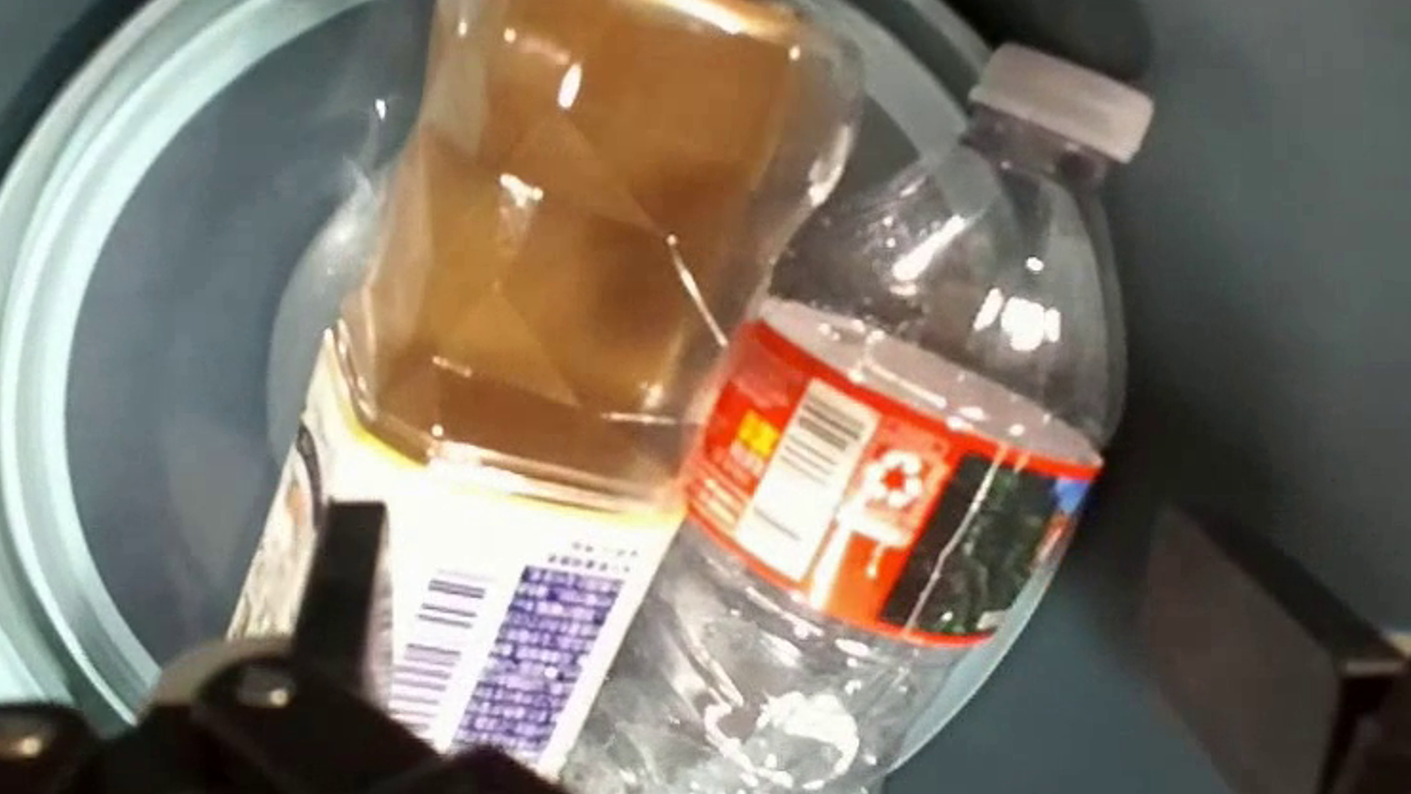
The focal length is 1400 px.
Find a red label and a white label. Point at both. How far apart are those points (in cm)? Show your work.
Red label: at (895, 516), depth ≈ 22.9 cm
White label: at (515, 587), depth ≈ 22.5 cm
Gap across the image ≈ 6.3 cm
Depth gap = 22.9 − 22.5 = 0.4 cm
Distance = √(gap across the image² + depth gap²) = √(6.3² + 0.4²) = 6.3 cm
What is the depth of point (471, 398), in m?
0.215
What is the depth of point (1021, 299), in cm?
24.4
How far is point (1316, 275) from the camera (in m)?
0.225
